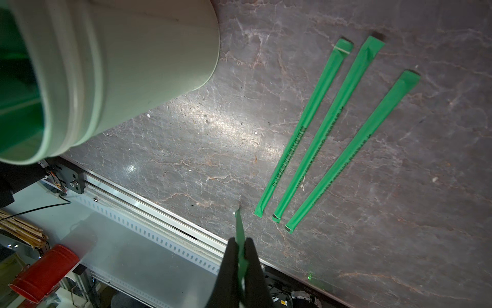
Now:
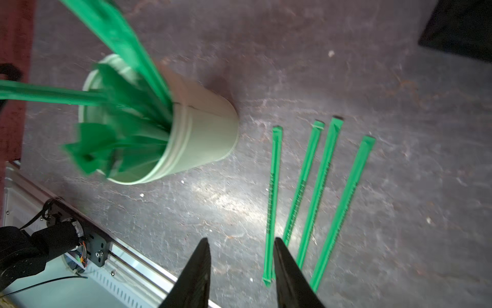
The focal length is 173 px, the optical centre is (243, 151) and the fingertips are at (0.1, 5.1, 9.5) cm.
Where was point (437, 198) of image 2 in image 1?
[458, 158]
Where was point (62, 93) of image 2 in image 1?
out of view
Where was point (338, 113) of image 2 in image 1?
[380, 26]
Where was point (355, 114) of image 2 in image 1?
[405, 32]
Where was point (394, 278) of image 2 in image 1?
[372, 222]
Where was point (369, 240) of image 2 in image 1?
[361, 192]
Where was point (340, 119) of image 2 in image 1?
[380, 39]
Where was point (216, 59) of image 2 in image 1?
out of view
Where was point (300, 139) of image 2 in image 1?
[310, 68]
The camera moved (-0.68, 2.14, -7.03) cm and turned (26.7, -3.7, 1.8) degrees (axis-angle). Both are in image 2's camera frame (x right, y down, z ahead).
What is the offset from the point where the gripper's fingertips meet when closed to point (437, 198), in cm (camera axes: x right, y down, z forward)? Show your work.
In image 1: (458, 158)
Lens distortion: small
With the camera's turn undone = (458, 158) rotated by (-26.7, 3.7, -1.8) degrees = (525, 243)
Disparity in x = 525 - 437 = 88 px
Pixels from centre = 525 - 243 = 282 px
Depth = (focal length * move right - pixels from centre * move ahead) / disparity = (173 * (-0.68) - 282 * (-7.03)) / 88 = (-117.64 - (-1982.46)) / 88 = 1864.82 / 88 = 21.2 cm
Right of the camera: about 23.9 cm
Down from the camera: about 5.4 cm
Offset = (right, down, depth) - fingertips = (23.9, 5.4, 21.2) - (0.1, 5.1, 9.5) = (23.8, 0.3, 11.7) cm
Between the fingers? no
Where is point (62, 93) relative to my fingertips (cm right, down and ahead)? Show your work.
In image 1: out of view, so can't triangulate
Depth by eye: about 11.9 cm
Right of the camera: about -12.5 cm
Down from the camera: about -3.7 cm
Offset = (right, down, depth) - fingertips = (-12.5, -3.7, 11.9) - (0.1, 5.1, 9.5) = (-12.6, -8.8, 2.4) cm
Between the fingers? no
